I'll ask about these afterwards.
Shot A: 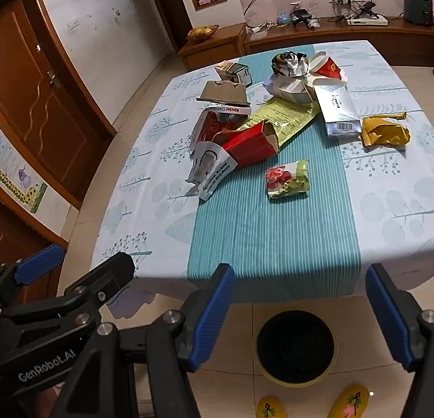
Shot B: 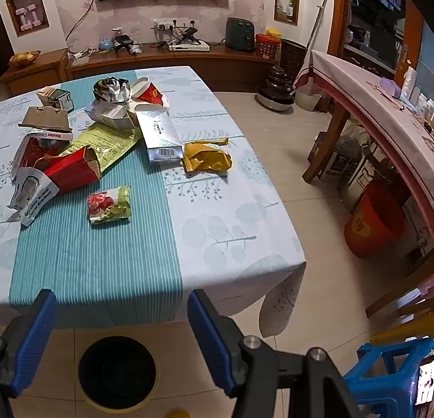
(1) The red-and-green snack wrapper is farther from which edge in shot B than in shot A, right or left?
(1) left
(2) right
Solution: 2
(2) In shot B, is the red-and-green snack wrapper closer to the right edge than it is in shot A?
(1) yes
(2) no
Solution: 2
